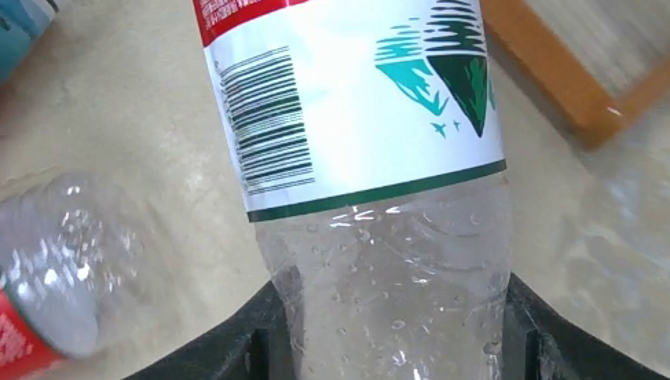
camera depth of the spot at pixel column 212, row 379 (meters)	0.082
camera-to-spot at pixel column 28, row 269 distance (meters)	0.200
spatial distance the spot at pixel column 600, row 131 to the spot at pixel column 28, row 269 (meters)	0.220
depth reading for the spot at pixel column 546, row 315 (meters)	0.106
